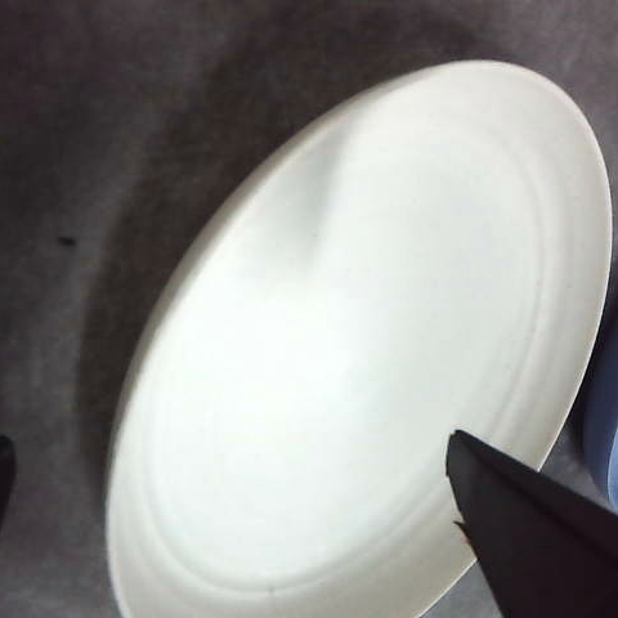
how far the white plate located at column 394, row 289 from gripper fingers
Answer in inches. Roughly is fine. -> 4
